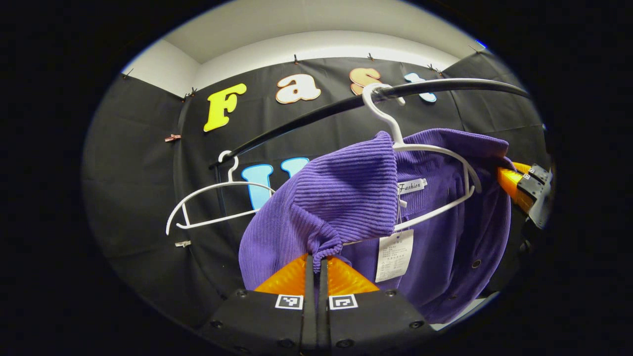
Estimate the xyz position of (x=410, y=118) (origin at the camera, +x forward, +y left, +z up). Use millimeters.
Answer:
(658, -487, 361)

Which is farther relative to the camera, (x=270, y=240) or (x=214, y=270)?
(x=214, y=270)

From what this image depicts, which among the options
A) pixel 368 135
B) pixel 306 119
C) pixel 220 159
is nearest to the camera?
pixel 306 119

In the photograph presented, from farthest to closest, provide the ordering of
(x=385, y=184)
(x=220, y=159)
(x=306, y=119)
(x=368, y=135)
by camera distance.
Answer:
(x=368, y=135) > (x=220, y=159) > (x=306, y=119) > (x=385, y=184)

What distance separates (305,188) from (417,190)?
14.5cm

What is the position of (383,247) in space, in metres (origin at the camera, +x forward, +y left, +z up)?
(0.170, -0.085, -0.097)

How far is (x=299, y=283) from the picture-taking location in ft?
0.28

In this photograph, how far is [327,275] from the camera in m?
0.10

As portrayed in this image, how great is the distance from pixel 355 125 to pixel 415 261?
0.67 metres

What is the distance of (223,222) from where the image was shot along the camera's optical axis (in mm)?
692

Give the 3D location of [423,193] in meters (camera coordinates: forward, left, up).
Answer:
(0.173, -0.140, -0.021)

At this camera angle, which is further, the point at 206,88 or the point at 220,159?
the point at 206,88

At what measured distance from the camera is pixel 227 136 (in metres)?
0.71

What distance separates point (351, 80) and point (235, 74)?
2.532 feet

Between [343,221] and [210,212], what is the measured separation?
84.7cm

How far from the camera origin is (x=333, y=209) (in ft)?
0.41

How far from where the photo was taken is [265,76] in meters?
0.71

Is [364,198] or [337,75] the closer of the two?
[364,198]

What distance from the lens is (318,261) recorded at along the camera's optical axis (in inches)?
4.55

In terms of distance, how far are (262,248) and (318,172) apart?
98mm

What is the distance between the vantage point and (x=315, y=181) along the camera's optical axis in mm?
128

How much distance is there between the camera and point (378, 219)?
0.11 meters
